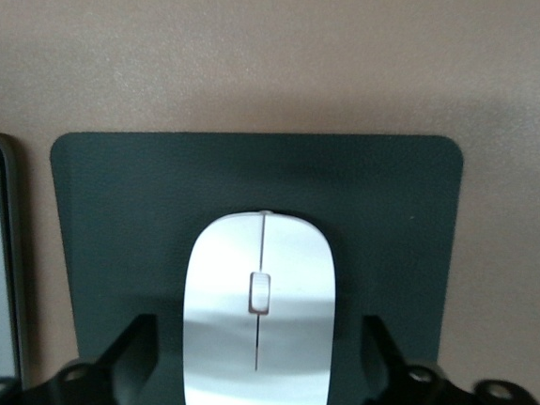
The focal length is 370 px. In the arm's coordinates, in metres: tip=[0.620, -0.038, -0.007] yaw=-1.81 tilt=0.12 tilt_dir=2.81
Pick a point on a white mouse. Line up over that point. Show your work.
White mouse: pixel (257, 318)
Spot straight below the gripper: (259, 337)
Offset right in the picture ≈ 0.002 m
Offset up in the picture ≈ 0.021 m
Picture right, in the arm's axes = (cos(yaw), sin(yaw)) = (cos(-1.81), sin(-1.81)) = (-0.237, -0.972)
Picture up, in the arm's axes = (-sin(yaw), cos(yaw)) = (0.972, -0.237)
Move = offset right × picture right + offset up × picture up = 0.002 × (-0.237, -0.972) + 0.021 × (0.972, -0.237) = (0.020, -0.007) m
New position = tip + move = (0.620, -0.038) + (0.020, -0.007) = (0.640, -0.045) m
Length of the move = √(0.020² + (-0.007)²) = 0.021 m
Lined up already (within 0.02 m)? 0.021 ≥ 0.02, so no
